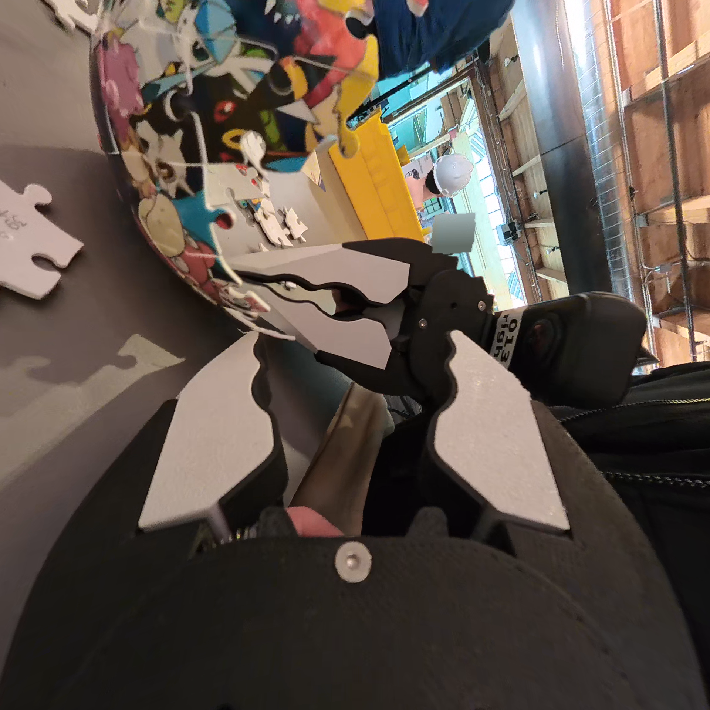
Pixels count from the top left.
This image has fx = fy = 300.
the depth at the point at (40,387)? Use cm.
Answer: 7.9 centimeters from the camera.
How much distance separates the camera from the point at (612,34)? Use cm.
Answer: The point at (612,34) sits about 265.4 centimeters away.
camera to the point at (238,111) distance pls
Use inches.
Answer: The depth is 2.9 inches.
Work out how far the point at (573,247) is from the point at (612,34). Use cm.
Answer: roughly 185.6 centimeters
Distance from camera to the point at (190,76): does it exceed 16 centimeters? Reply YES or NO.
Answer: NO.
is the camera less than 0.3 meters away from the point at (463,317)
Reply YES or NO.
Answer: YES.
